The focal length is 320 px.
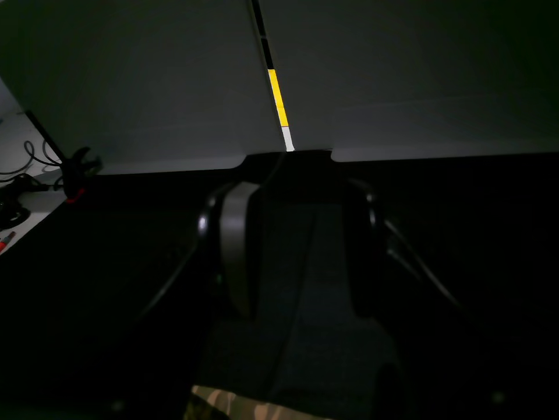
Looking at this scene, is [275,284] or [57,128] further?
[57,128]

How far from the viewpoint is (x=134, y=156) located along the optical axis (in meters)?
0.752

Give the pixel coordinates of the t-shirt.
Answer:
(233, 405)

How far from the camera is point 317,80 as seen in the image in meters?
0.558

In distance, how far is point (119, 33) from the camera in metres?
0.583

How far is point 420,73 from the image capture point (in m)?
0.513

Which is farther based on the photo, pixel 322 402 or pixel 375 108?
pixel 375 108

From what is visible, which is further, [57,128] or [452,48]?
[57,128]

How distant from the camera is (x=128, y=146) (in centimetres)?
73.8

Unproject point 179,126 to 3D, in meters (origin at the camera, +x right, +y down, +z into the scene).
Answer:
(-0.208, -0.174, 0.678)

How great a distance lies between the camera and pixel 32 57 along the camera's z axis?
2.120 ft

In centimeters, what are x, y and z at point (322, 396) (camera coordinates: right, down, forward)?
(4.8, 20.6, 34.8)

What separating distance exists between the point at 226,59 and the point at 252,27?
0.236 ft

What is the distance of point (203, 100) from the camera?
0.630 metres

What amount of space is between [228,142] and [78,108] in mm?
328

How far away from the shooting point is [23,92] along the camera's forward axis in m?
0.702

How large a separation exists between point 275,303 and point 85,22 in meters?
0.588

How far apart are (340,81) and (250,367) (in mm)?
465
